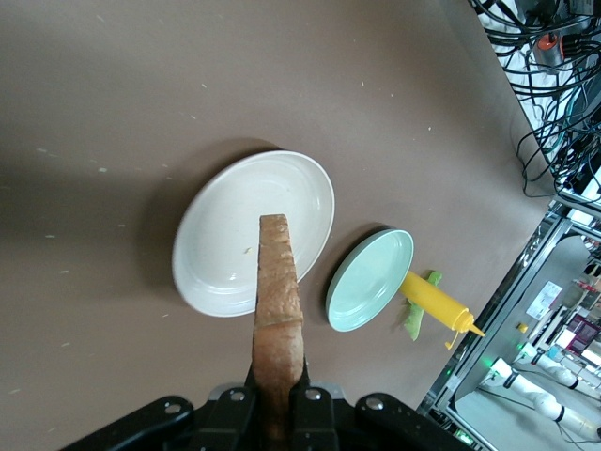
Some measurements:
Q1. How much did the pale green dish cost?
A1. The photo can't tell me what the dish cost.

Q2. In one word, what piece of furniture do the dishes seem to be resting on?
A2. Table

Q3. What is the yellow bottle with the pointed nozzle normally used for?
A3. Squeezing out sauce or condiments

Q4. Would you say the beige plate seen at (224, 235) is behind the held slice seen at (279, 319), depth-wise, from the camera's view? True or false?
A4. true

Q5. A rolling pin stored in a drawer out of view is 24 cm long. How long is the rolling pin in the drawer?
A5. 24 cm

